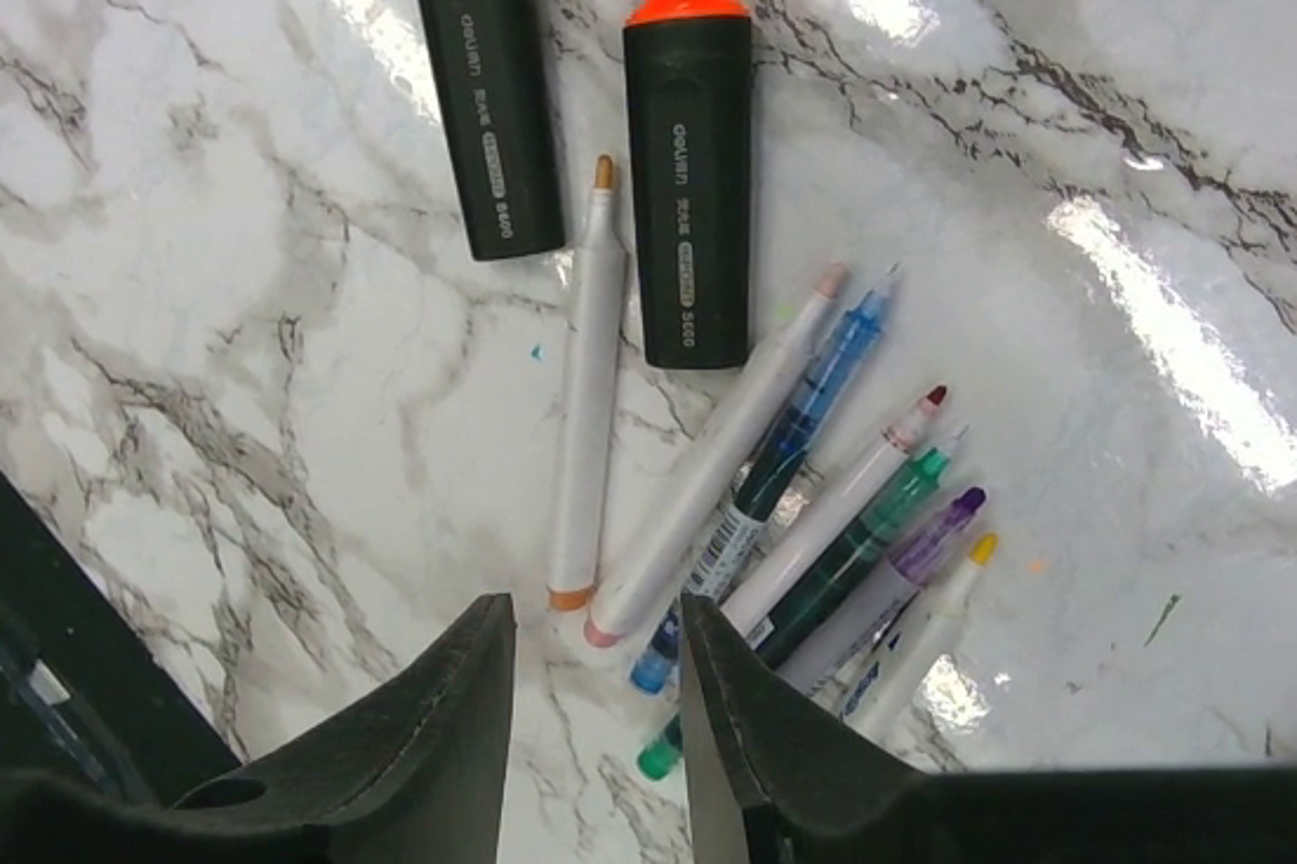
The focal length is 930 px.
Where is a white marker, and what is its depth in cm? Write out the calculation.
Location: (596, 253)
Endpoints: (570, 607), (608, 157)
Apparent size = sqrt((608 - 570)^2 + (607 - 157)^2) = 452 px
Real size ≈ 11.0 cm
Depth = focal length * real size / apparent size = 930 * 11.0 / 452 = 22.6 cm
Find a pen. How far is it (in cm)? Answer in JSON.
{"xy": [780, 455], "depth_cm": 21.4}
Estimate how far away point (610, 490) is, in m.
0.24
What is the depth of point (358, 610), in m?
0.28
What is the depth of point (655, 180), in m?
0.20
